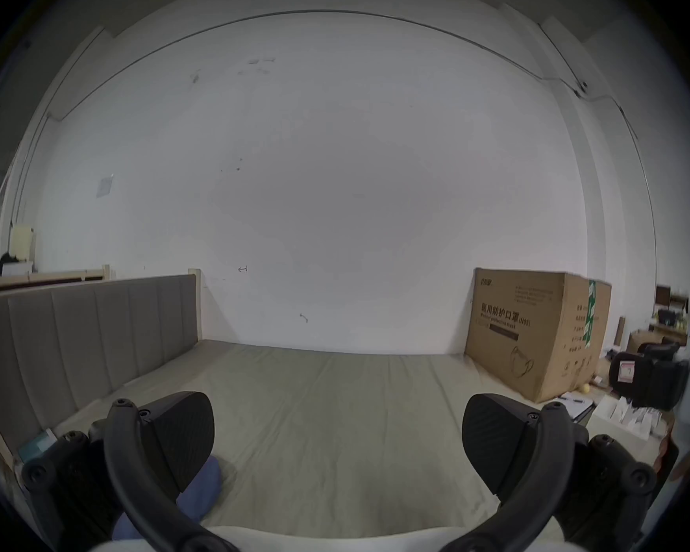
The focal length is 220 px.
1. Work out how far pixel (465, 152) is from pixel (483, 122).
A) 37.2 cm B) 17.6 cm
A
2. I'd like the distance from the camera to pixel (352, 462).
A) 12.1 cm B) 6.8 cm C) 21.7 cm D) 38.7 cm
D
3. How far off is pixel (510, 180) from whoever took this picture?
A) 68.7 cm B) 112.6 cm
B
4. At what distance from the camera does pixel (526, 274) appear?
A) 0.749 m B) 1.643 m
A
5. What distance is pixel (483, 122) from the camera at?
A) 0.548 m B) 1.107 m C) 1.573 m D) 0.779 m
B
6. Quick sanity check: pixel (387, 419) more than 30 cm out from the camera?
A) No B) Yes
B
